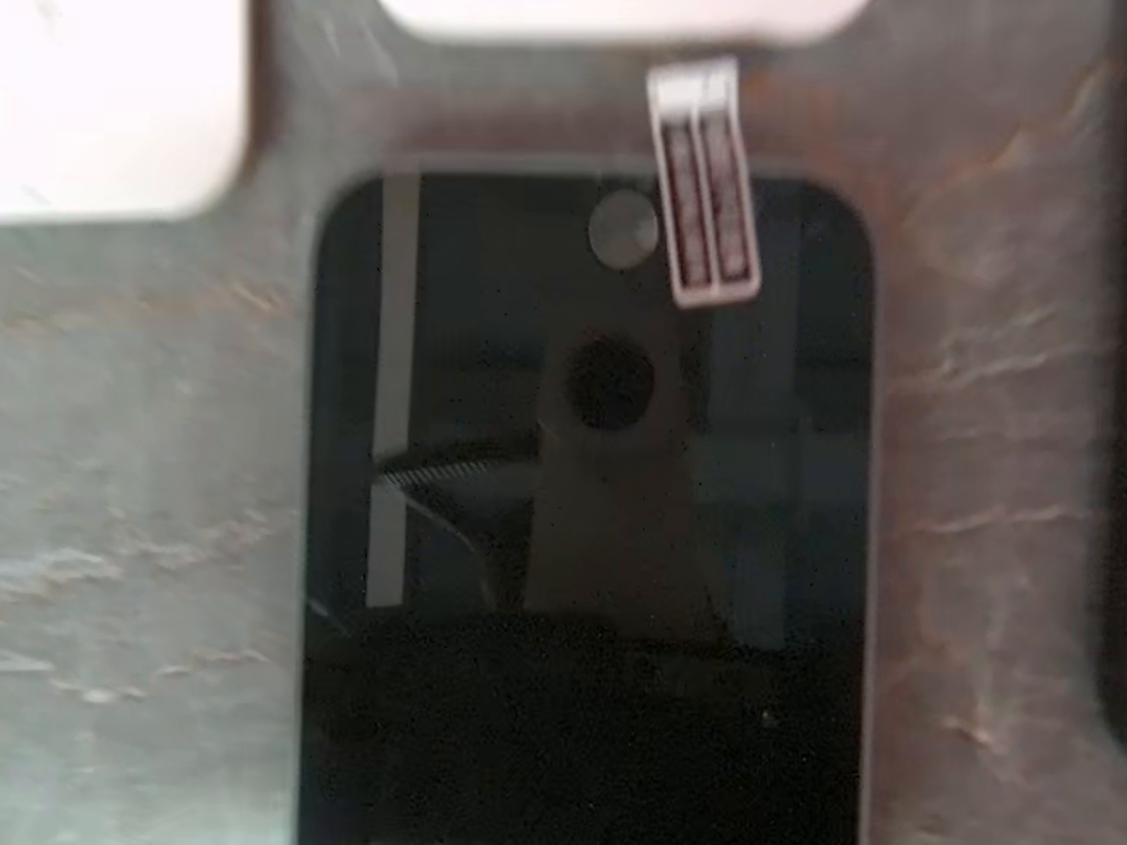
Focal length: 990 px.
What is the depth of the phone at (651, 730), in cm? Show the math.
Physical size ≈ 6.9 cm
Edge pixels: (301, 722), (862, 736)
Size in the image = sqrt((862 - 301)^2 + (736 - 722)^2) = 561 px
Distance = focal length * physical size / size in the image = 990 * 6.9 / 561 = 12.2 cm
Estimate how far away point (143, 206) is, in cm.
13.0
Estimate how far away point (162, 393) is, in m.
0.136
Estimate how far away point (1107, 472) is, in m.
0.125
